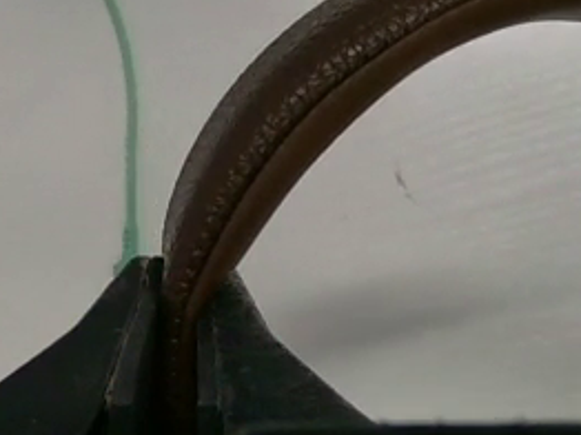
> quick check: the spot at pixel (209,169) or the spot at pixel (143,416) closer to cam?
The spot at pixel (143,416).
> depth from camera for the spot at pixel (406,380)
13.2 in.
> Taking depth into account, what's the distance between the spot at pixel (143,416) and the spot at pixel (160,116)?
10.1 in.
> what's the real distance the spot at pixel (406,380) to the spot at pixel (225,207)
9.1 in.
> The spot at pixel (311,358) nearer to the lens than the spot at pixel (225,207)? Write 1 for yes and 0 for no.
0
